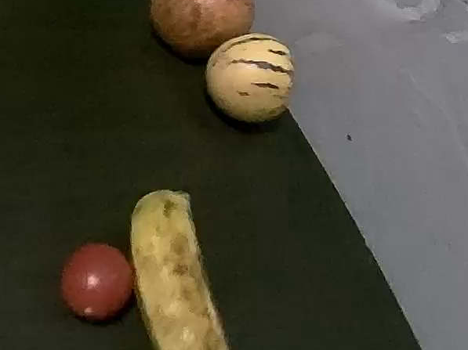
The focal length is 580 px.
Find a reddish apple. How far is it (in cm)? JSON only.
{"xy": [203, 9], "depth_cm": 33.1}
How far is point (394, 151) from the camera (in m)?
0.312
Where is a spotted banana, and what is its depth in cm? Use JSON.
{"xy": [179, 302], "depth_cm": 22.2}
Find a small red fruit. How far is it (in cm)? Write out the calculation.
Pixel: (95, 280)
Opposite edges: (97, 243), (97, 322)
Size in the image = 322 - 243 = 79 px
Physical size: about 3.1 cm
Distance from the camera = focal length * physical size / size in the image = 580 * 3.1 / 79 = 22.8 cm
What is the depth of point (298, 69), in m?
0.372
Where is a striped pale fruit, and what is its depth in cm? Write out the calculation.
Pixel: (250, 77)
Opposite edges: (204, 78), (293, 78)
Size in the image = 293 - 204 = 89 px
Physical size: about 5.1 cm
Distance from the camera = focal length * physical size / size in the image = 580 * 5.1 / 89 = 33.2 cm
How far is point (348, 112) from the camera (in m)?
0.340
